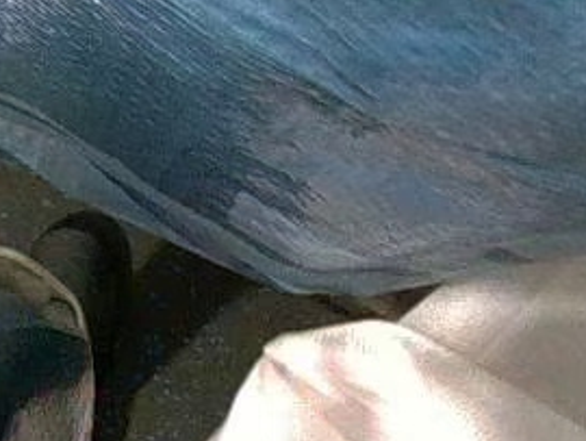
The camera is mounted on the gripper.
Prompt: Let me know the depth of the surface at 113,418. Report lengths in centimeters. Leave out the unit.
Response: 60.2

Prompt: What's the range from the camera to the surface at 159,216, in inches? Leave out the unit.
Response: 11.5

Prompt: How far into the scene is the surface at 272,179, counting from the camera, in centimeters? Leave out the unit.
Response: 17.3

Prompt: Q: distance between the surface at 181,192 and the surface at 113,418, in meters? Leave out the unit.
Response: 0.404

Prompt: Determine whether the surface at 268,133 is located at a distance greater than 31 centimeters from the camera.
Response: no

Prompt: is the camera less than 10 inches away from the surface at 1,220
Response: no

